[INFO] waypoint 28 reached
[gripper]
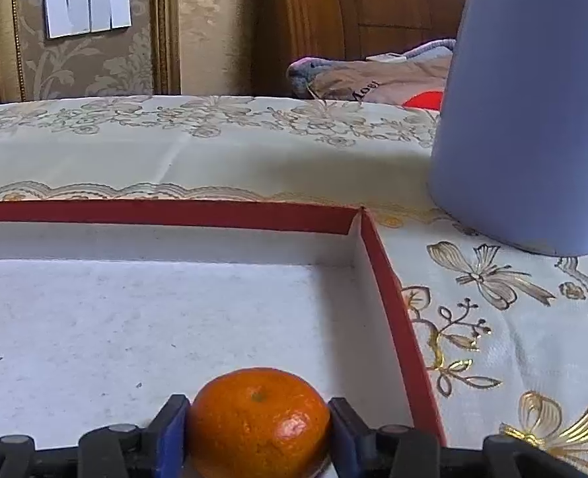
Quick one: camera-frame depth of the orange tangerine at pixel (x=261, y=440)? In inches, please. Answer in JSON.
{"result_in": 4.5}
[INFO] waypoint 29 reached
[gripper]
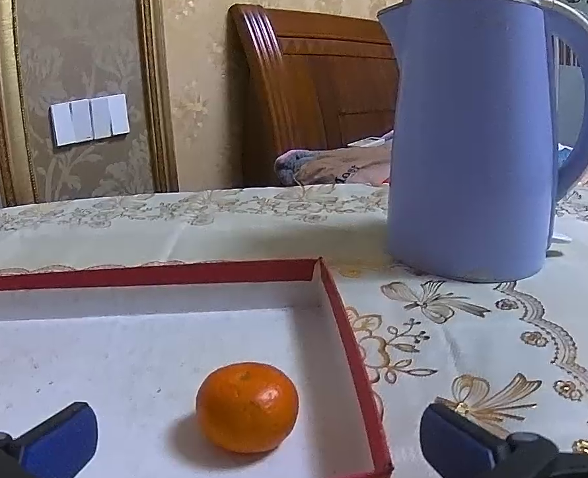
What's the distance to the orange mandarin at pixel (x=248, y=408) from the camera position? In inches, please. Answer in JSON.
{"result_in": 7.5}
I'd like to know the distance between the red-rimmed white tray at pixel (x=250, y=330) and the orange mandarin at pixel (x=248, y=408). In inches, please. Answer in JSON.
{"result_in": 4.4}
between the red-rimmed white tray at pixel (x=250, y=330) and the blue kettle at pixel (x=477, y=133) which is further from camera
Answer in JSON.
{"result": "blue kettle"}
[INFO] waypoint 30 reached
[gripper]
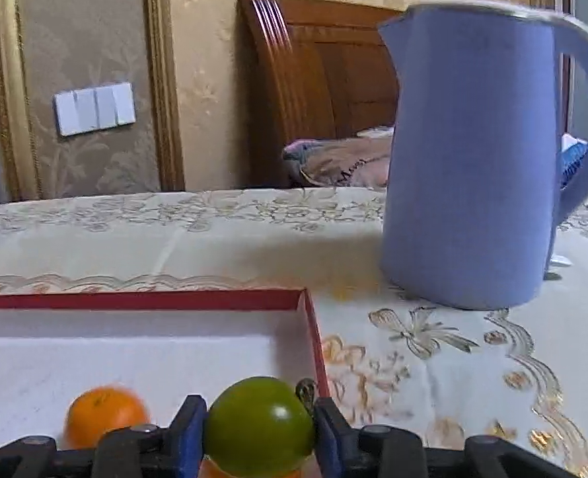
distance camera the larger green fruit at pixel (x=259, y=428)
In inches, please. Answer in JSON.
{"result_in": 4.6}
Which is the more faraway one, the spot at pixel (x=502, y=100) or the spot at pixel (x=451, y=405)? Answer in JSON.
{"result": "spot at pixel (x=502, y=100)"}
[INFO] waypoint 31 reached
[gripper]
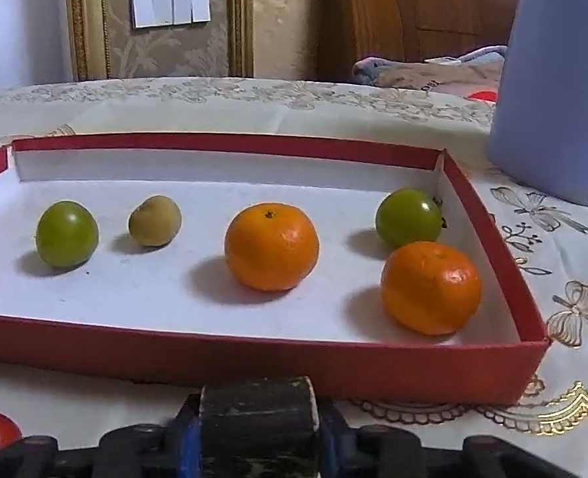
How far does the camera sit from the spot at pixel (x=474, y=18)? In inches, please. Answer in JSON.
{"result_in": 56.2}
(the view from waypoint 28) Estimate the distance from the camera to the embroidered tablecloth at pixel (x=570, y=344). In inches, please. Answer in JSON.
{"result_in": 8.5}
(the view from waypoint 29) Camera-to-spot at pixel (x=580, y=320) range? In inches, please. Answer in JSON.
{"result_in": 11.8}
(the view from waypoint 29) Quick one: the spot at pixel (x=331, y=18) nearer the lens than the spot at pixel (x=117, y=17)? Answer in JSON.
{"result": false}
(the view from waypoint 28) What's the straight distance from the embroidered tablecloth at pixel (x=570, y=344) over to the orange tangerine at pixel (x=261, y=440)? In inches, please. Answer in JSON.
{"result_in": 7.1}
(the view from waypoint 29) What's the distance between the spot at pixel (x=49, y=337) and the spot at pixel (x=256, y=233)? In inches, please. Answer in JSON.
{"result_in": 9.3}
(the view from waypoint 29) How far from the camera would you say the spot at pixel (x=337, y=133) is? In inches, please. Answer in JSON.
{"result_in": 54.5}
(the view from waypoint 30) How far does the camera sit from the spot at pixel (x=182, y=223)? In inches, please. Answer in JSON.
{"result_in": 21.2}
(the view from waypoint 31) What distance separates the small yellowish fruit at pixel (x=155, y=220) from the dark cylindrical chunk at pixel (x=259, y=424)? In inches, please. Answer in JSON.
{"result_in": 6.2}
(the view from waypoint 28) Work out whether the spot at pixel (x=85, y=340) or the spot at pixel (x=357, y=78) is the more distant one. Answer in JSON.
{"result": "spot at pixel (x=357, y=78)"}
